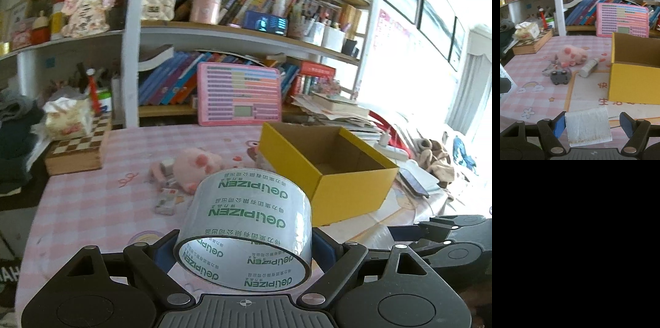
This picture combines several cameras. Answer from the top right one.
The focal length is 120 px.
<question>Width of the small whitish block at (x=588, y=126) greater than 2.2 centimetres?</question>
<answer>yes</answer>
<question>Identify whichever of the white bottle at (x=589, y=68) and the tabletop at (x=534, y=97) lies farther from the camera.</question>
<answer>the white bottle</answer>
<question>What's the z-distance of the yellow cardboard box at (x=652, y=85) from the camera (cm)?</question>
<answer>26.8 centimetres</answer>
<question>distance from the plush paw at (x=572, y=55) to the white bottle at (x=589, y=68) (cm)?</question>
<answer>7.8 centimetres</answer>
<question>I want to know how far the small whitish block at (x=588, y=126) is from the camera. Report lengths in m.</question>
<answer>0.120 metres</answer>
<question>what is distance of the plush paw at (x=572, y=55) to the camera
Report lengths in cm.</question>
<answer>41.5 centimetres</answer>
